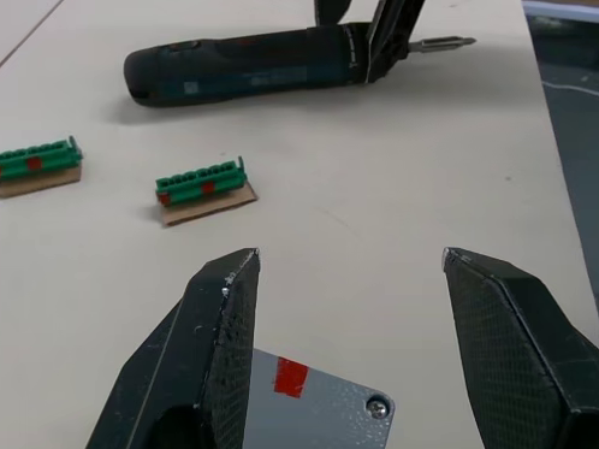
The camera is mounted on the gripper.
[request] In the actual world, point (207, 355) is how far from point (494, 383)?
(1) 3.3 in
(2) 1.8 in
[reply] (2)
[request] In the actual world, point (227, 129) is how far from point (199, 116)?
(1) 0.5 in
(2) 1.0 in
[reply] (2)
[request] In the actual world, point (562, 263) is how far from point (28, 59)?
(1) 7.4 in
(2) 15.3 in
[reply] (2)
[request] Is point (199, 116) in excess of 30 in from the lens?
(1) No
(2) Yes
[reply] (1)
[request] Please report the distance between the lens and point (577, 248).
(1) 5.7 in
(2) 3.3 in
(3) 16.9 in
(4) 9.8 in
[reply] (4)
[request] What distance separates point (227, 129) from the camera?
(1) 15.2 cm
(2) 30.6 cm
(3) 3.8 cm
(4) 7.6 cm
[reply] (2)
